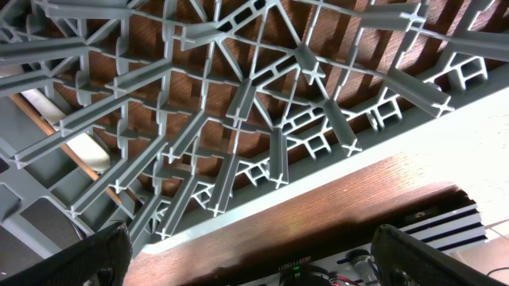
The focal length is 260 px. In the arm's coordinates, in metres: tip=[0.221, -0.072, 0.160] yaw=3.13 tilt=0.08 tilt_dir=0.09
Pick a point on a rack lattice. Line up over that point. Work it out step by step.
Rack lattice: pixel (238, 103)
Going straight down, the gripper lands at: (267, 109)
Offset right in the picture ≈ -0.018 m
Offset up in the picture ≈ 0.023 m
Picture right, in the arm's axes = (cos(yaw), sin(yaw)) = (cos(3.13), sin(3.13)) = (-1.000, 0.012)
Picture up, in the arm's axes = (-sin(yaw), cos(yaw)) = (-0.012, -1.000)
Move = offset right × picture right + offset up × picture up = -0.018 × (-1.000, 0.012) + 0.023 × (-0.012, -1.000) = (0.018, -0.023) m
New position = tip + move = (0.221, -0.072) + (0.018, -0.023) = (0.239, -0.095) m
Length of the move = √(0.018² + (-0.023)²) = 0.029 m
Lined up before the move (within 0.02 m)? 0.029 ≥ 0.02, so no
